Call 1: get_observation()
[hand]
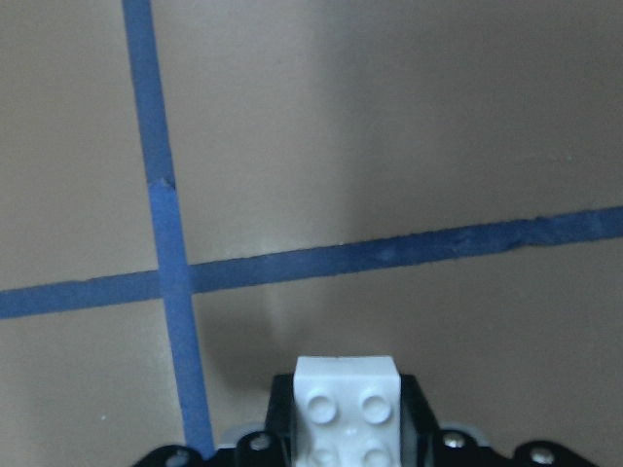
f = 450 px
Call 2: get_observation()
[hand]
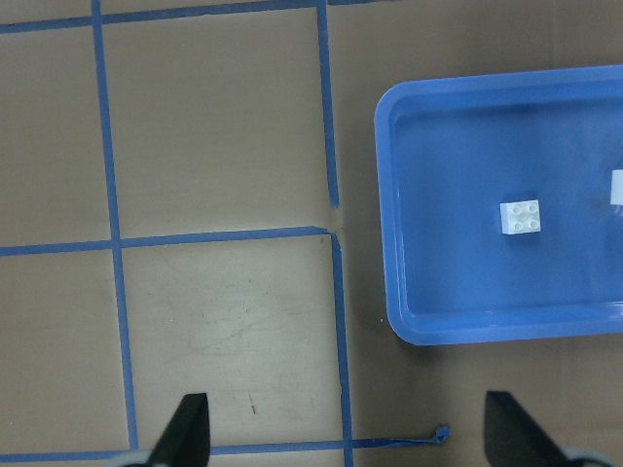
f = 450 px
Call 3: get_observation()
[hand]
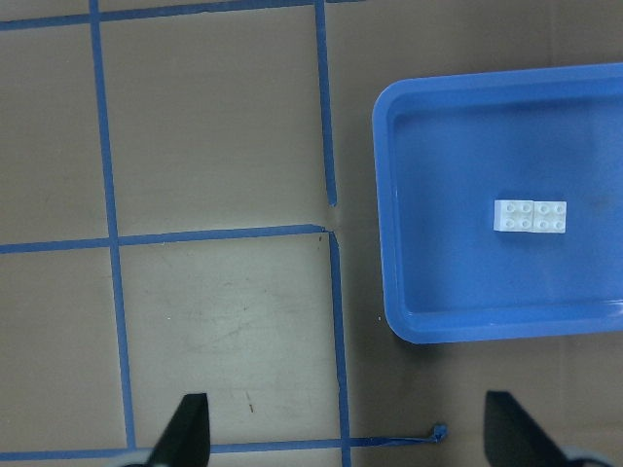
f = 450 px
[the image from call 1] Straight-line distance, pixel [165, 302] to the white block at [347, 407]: 8cm.
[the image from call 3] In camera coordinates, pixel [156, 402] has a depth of 51cm.
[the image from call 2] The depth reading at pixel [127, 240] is 50cm.
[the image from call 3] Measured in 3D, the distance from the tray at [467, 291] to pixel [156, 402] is 37cm.
